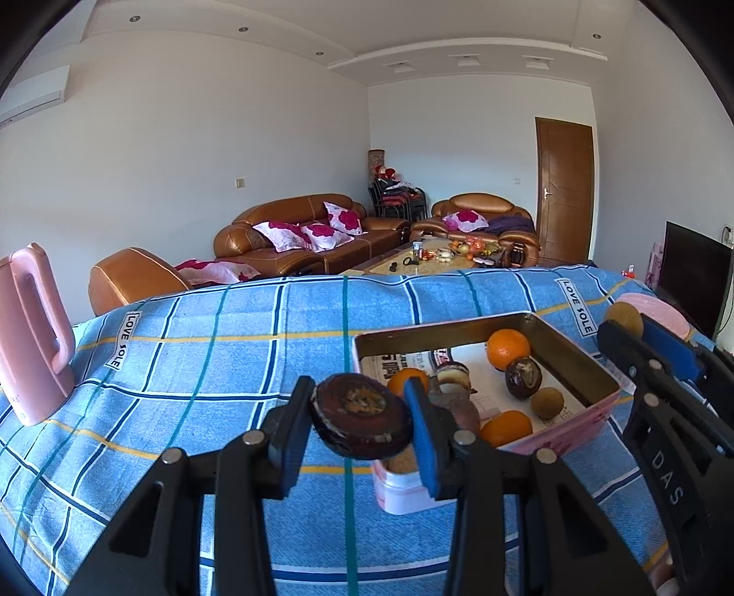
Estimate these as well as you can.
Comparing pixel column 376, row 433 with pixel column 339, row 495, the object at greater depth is pixel column 339, row 495.
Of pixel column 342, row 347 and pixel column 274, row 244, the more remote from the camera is pixel column 274, row 244.
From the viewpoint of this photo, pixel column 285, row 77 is 230.5 cm away.
